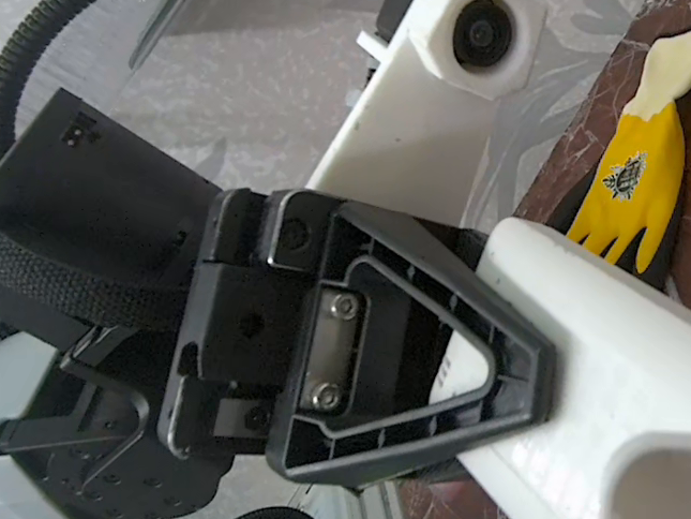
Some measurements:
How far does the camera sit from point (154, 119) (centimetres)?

68.5 centimetres.

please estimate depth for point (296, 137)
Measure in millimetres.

704 millimetres.

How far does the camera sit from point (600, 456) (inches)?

5.1 inches.

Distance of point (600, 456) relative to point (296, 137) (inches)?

23.5 inches.

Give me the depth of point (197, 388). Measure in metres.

0.205 metres.

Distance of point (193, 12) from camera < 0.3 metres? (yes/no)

No.

